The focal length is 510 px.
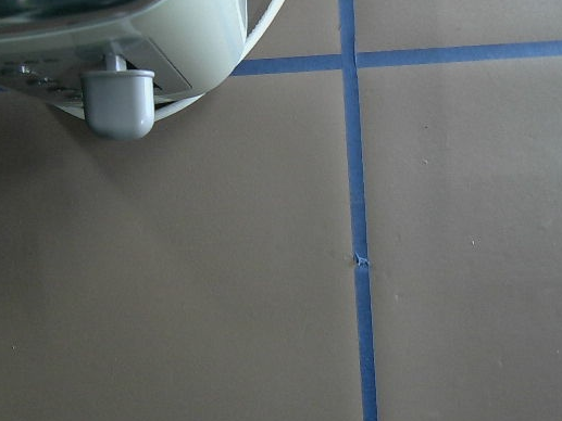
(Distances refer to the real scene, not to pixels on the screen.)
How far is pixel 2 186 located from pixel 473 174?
1.029 feet

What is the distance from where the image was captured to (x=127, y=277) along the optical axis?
0.341 m

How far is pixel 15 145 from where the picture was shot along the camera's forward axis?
33.5 centimetres

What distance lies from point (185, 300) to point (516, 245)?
0.753 feet

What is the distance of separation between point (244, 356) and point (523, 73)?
269 mm

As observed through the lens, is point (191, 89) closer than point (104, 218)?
Yes

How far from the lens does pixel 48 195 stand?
1.106 feet

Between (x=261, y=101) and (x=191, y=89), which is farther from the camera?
(x=261, y=101)

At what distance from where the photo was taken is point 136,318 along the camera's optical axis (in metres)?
0.342

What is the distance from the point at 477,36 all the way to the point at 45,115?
290 mm

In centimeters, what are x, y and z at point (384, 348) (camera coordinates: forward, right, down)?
(34.7, 7.1, 9.6)

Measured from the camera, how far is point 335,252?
1.123ft

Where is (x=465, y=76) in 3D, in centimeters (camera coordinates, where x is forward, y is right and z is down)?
(33.7, 12.3, -9.0)

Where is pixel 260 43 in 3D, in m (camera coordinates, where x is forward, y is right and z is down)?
(0.334, -0.013, -0.109)

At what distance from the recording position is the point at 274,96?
33.6 cm

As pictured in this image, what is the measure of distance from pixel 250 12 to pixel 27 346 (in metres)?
0.268

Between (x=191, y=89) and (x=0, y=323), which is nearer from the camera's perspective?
(x=191, y=89)

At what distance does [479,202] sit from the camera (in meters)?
0.342

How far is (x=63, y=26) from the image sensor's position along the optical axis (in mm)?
165

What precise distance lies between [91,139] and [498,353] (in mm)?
313

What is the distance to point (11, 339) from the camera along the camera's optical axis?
0.342m
